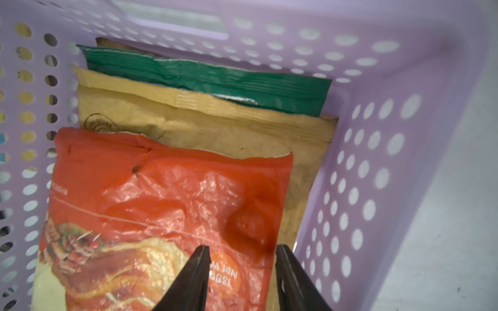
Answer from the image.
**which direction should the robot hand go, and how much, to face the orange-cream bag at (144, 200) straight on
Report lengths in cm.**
left by 6.4 cm; up by 1.4 cm

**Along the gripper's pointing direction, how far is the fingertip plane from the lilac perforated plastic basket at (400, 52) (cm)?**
about 1.8 cm

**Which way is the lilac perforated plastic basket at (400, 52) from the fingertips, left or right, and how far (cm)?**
right by 6.3 cm

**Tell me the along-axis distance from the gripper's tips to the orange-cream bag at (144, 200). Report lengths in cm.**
about 2.5 cm

